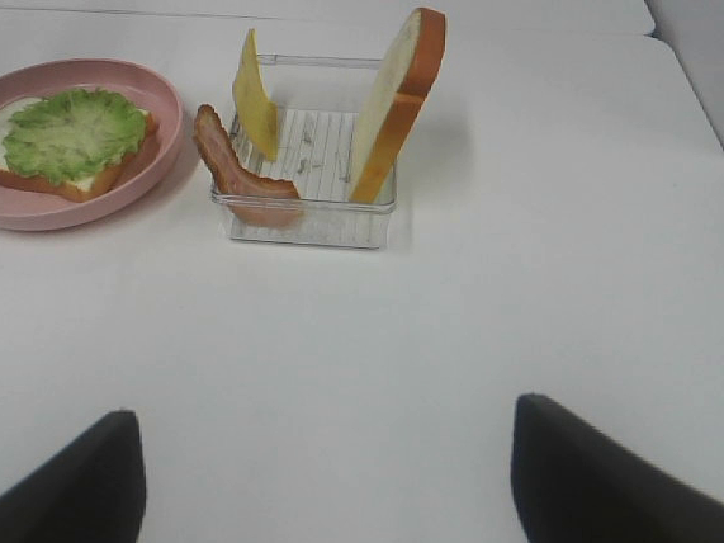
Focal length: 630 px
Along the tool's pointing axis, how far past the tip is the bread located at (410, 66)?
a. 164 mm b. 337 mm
b
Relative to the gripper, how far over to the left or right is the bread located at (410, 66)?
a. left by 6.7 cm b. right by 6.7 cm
b
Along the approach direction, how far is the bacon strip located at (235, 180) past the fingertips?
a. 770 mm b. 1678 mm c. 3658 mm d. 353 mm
d
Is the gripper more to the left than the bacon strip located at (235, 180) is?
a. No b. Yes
a
